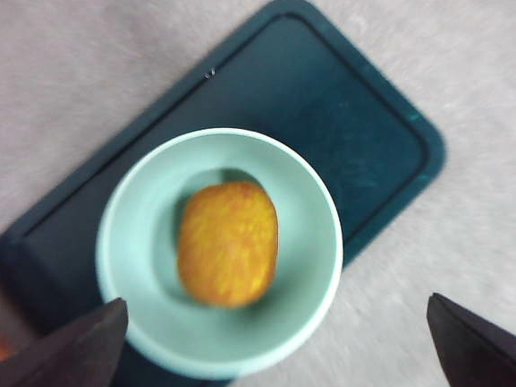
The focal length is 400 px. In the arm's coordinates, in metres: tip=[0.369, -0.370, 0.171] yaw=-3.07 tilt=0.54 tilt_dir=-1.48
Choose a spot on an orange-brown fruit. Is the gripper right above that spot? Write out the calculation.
Orange-brown fruit: pixel (229, 244)
Going straight down, the gripper lands at: (283, 297)
Error right in the picture: about -0.029 m
Error up in the picture: about 0.028 m
Picture right, in the arm's axes = (cos(yaw), sin(yaw)) = (cos(-3.07), sin(-3.07)) = (-0.997, -0.072)
Picture up, in the arm's axes = (-sin(yaw), cos(yaw)) = (0.072, -0.997)
Move = error right * picture right + error up * picture up = -0.029 * (-0.997, -0.072) + 0.028 * (0.072, -0.997) = (0.031, -0.026) m
Goal = tip + move = (0.369, -0.370) + (0.031, -0.026) = (0.400, -0.396) m
Distance to move = sqrt(0.031^2 + (-0.026)^2) = 0.040 m
Lined up (within 0.02 m)? 0.040 >= 0.02, so no
